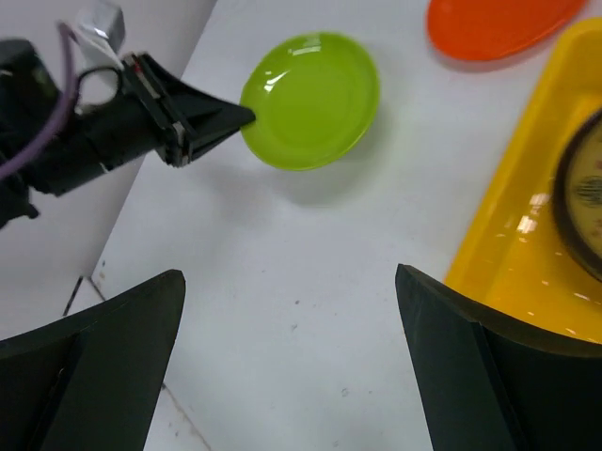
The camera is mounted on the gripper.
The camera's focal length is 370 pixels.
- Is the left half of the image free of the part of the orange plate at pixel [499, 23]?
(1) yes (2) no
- 1
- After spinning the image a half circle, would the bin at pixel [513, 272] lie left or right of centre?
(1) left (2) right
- 1
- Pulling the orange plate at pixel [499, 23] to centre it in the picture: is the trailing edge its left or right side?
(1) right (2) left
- 1
